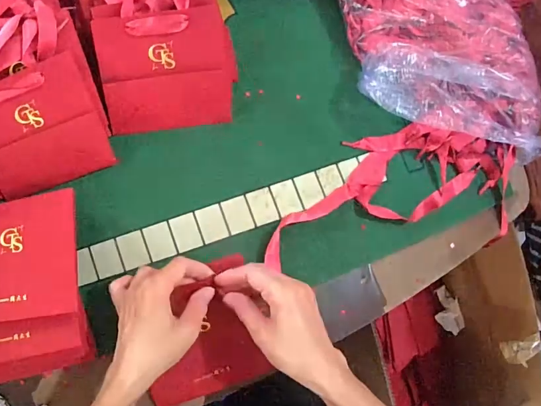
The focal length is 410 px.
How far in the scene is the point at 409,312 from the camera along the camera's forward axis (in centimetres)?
84.6

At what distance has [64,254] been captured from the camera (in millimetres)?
356

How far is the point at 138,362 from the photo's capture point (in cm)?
30.9

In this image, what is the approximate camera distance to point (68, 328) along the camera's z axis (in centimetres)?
33.5

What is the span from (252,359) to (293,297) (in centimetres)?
12.8

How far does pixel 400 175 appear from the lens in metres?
0.514

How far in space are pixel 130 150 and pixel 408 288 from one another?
0.383 metres

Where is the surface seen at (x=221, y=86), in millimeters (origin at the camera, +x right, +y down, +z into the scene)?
(-50, -132, 457)

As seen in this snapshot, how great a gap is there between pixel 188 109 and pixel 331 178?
0.617 ft

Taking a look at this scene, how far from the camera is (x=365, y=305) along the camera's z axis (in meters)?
0.483

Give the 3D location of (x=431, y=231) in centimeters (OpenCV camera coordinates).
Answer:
(22.0, 3.1, 51.8)

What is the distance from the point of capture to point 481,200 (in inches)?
21.31

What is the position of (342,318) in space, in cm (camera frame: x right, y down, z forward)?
(9.2, 13.1, 47.4)

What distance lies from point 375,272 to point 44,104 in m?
0.424

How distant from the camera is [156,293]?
0.336 m

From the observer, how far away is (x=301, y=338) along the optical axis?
0.341 meters
